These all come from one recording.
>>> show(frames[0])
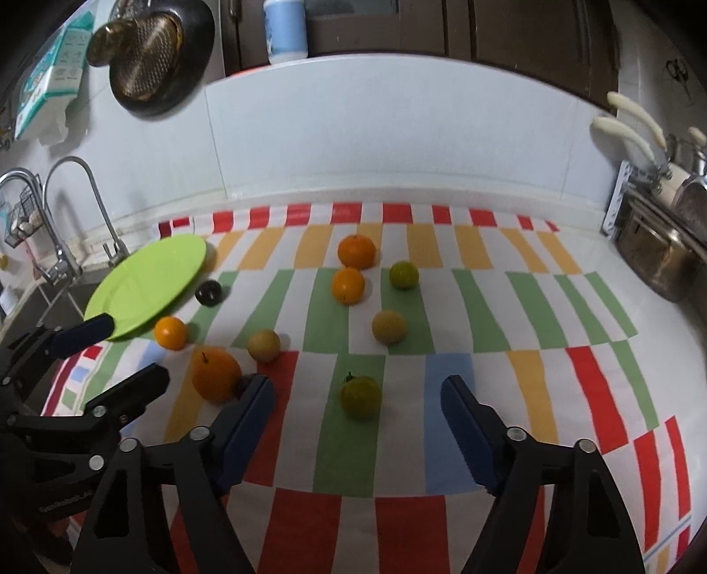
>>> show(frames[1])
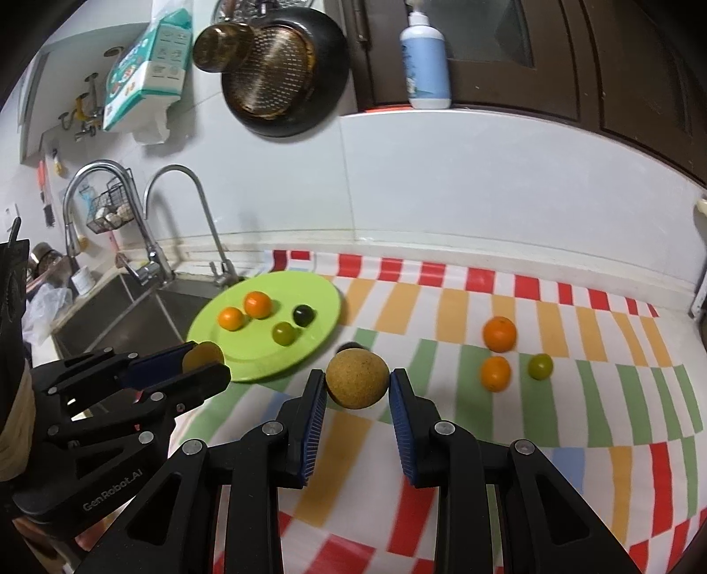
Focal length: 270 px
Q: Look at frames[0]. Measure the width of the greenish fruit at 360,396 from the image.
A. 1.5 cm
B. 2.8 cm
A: B.
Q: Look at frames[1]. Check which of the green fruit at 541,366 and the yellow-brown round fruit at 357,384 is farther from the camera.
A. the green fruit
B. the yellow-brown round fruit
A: A.
